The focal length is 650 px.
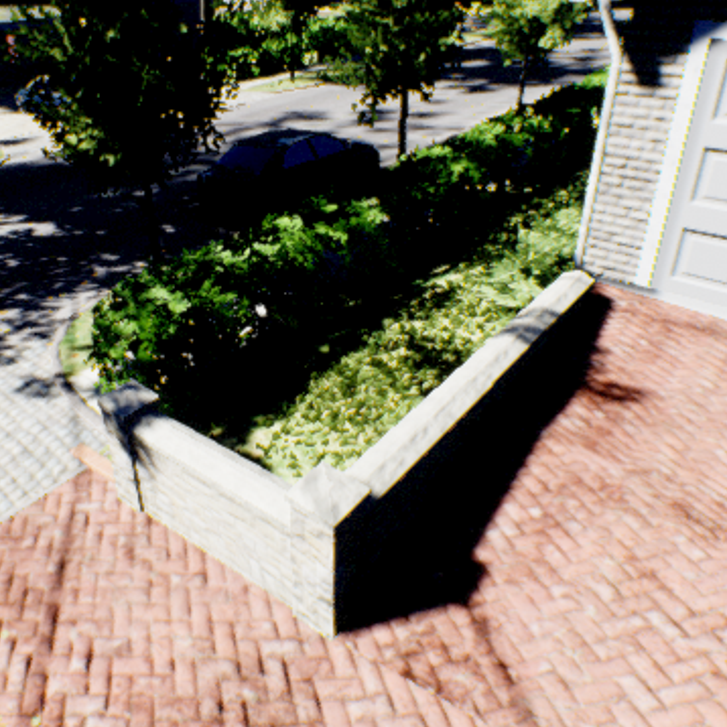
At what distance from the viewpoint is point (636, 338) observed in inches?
319

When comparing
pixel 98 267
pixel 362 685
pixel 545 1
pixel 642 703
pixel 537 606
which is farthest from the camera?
pixel 545 1

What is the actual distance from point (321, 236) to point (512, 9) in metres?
14.0

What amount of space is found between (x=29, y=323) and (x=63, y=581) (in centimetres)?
553

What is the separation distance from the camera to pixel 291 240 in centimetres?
906

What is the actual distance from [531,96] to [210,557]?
22.9m

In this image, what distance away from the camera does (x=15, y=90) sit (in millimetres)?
26998

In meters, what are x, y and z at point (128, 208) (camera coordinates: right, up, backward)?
(-5.62, 3.71, -14.47)

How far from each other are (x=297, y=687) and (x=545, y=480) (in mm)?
2820

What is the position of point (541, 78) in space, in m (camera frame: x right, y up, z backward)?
(7.21, 11.98, -27.31)

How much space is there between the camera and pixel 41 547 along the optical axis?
638 cm

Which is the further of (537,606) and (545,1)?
(545,1)

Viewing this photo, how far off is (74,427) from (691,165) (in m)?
7.83

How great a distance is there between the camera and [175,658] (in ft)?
17.3

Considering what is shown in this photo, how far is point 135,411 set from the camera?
610 cm

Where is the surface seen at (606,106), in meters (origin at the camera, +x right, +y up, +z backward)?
(2.72, 3.00, -7.72)

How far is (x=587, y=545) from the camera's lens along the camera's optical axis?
5786mm

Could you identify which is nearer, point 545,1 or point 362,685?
point 362,685

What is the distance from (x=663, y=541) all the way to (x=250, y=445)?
13.2ft

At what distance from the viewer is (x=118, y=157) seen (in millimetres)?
8742

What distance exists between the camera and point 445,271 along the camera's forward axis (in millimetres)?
11112

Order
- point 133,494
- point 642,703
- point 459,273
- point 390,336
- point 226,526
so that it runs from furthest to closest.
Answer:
point 459,273 → point 390,336 → point 133,494 → point 226,526 → point 642,703

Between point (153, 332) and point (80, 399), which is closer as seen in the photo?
point (153, 332)
